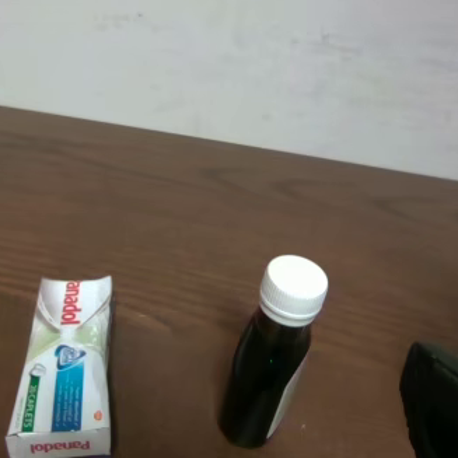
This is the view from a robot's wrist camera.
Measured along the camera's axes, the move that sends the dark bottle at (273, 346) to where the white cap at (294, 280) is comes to 0.01 metres to the right, 0.03 metres up and 0.01 metres back.
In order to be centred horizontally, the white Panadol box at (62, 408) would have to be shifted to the right.
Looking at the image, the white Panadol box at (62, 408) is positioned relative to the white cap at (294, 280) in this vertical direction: down.
